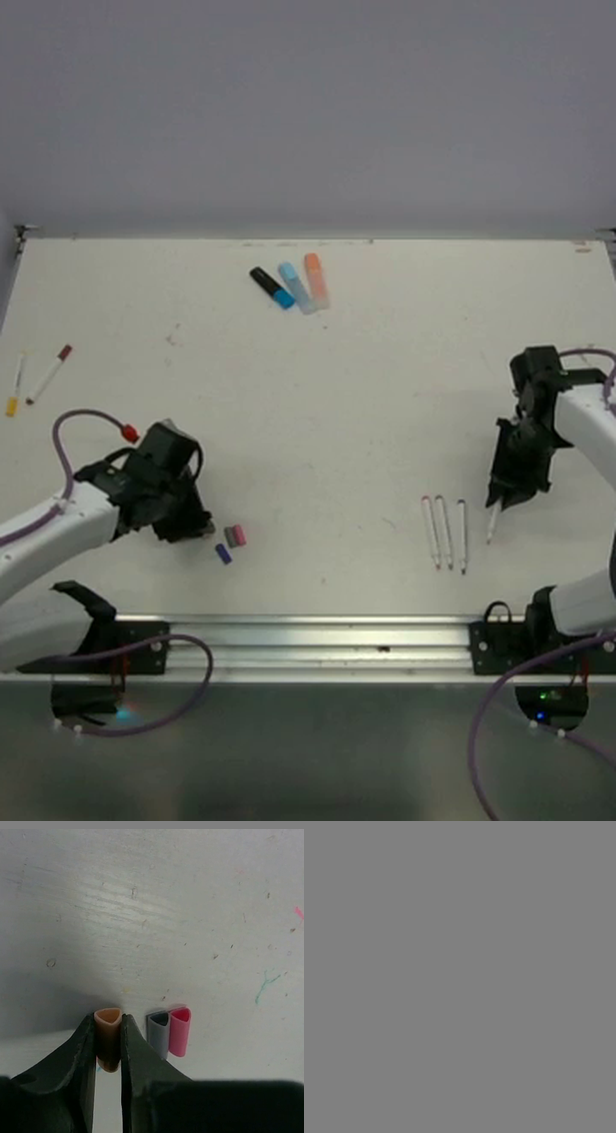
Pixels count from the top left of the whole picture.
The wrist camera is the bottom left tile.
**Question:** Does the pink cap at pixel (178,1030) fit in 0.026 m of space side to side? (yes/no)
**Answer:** yes

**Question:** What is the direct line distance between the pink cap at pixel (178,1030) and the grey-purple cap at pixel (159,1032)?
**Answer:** 0.013 m

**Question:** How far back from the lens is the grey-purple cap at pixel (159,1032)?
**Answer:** 0.159 m

